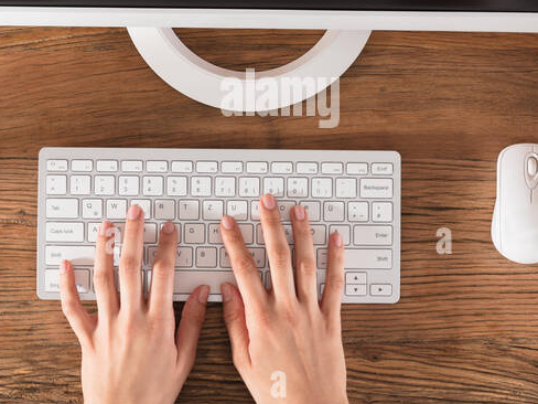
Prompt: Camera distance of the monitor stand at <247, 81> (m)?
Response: 0.854m

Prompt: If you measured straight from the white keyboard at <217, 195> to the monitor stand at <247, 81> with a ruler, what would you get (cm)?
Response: 9.2cm

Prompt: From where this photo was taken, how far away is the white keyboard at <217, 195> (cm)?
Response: 84.0cm

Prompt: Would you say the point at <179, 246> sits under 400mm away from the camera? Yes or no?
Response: No

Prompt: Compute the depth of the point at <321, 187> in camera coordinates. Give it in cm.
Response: 84.2cm

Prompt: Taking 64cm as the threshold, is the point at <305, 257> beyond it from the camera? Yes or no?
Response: Yes

